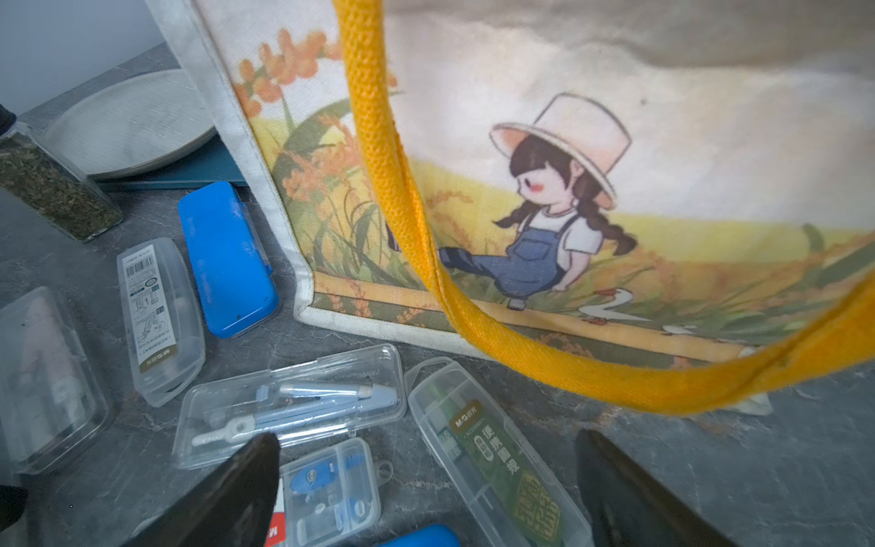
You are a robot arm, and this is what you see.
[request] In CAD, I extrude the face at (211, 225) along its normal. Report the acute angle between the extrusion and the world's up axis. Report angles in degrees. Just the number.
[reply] 2
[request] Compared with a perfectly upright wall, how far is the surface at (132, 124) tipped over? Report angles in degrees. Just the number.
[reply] 87
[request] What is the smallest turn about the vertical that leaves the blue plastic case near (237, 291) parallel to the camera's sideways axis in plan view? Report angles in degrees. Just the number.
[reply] 55
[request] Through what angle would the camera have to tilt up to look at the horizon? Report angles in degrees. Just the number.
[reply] 57
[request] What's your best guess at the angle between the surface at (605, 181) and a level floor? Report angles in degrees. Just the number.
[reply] 79
